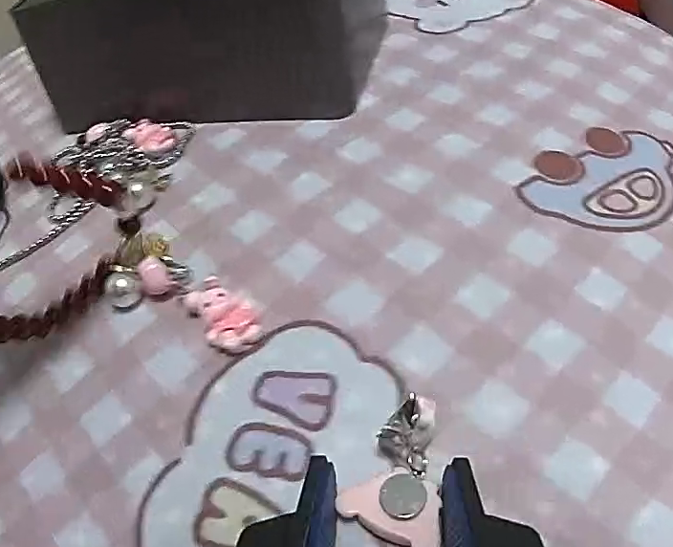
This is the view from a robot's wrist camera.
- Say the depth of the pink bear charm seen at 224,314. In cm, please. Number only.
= 16.0
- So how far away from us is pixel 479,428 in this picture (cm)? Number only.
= 13.1
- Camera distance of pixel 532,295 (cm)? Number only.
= 15.5
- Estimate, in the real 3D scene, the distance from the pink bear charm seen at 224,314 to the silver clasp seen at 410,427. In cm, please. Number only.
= 6.0
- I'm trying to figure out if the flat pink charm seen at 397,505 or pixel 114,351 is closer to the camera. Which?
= flat pink charm seen at 397,505
